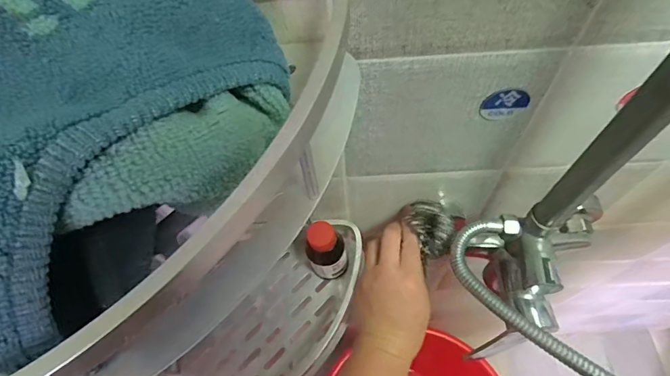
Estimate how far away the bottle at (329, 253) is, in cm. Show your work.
Endpoints: (326, 220), (326, 279)
Physical span: about 6.5 cm
Span in pixels = 279 - 220 = 59 px
Focal length: about 410 px
Distance from the camera = focal length * physical span / span in pixels = 410 * 6.5 / 59 = 45.2 cm
